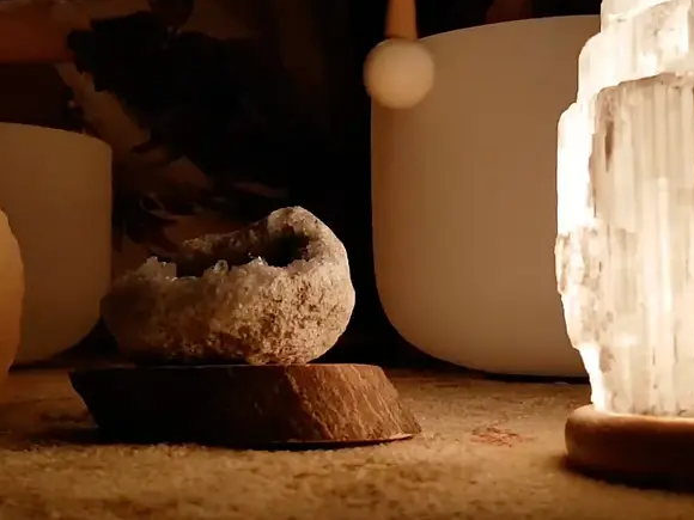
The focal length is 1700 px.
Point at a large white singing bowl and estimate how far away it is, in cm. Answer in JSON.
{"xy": [480, 199], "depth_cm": 111.1}
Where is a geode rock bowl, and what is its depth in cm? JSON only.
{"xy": [238, 297], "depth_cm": 86.3}
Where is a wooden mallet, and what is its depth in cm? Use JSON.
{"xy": [402, 47], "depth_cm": 108.4}
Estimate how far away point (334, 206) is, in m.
1.444
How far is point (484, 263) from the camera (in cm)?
110.2
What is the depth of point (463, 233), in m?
1.112
